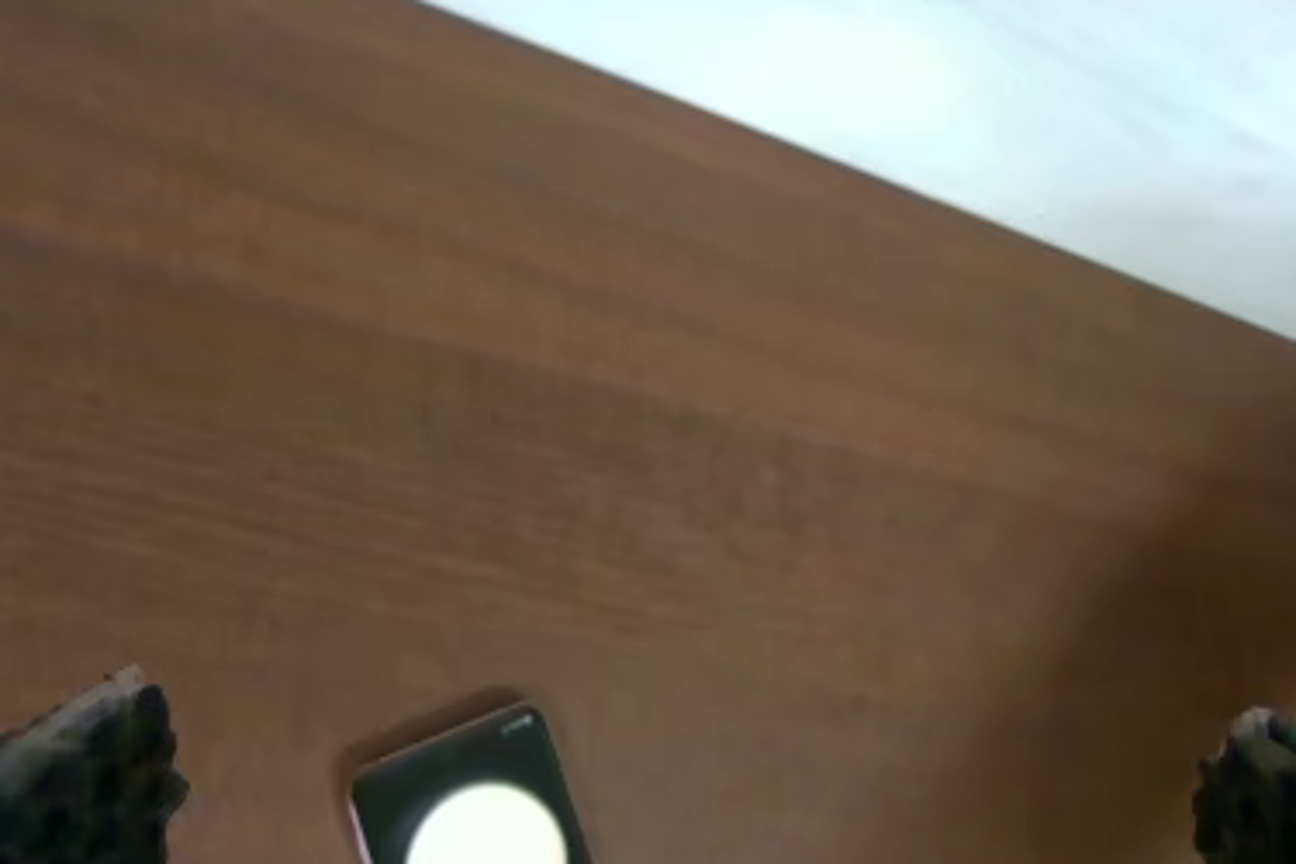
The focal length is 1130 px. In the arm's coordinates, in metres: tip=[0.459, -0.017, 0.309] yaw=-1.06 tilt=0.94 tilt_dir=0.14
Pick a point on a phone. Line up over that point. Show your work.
Phone: at (461, 810)
Going straight down, the gripper lands at: (266, 807)
Error right in the picture: about 0.064 m
Error up in the picture: about 0.001 m
Picture right, in the arm's axes = (cos(yaw), sin(yaw)) = (cos(-1.06), sin(-1.06)) = (0.489, -0.872)
Picture up, in the arm's axes = (-sin(yaw), cos(yaw)) = (0.872, 0.489)
Move = error right * picture right + error up * picture up = 0.064 * (0.489, -0.872) + 0.001 * (0.872, 0.489) = (0.032, -0.055) m
New position = tip + move = (0.459, -0.017) + (0.032, -0.055) = (0.491, -0.072) m
Distance to move = sqrt(0.032^2 + (-0.055)^2) = 0.064 m
Already lined up (within 0.02 m)? 0.064 >= 0.02, so no
